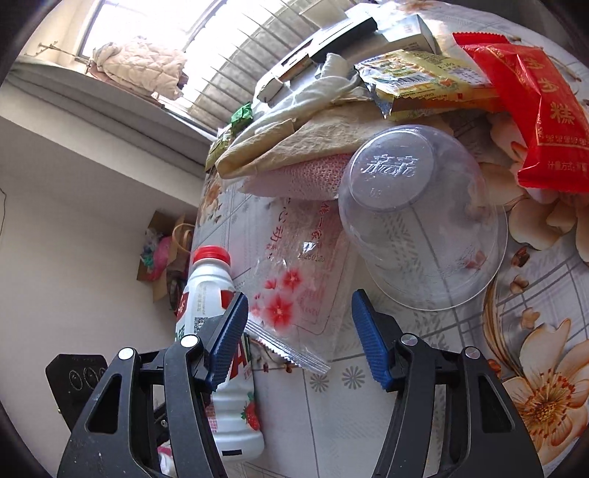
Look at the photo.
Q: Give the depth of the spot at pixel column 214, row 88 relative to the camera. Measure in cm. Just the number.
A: 171.6
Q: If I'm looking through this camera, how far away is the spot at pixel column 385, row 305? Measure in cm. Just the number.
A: 11.9
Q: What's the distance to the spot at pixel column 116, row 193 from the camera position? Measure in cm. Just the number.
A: 88.9
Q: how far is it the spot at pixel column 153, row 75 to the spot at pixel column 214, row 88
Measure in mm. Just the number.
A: 799
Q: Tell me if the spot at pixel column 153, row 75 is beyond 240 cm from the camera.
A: No.
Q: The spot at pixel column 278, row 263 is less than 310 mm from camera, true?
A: Yes.
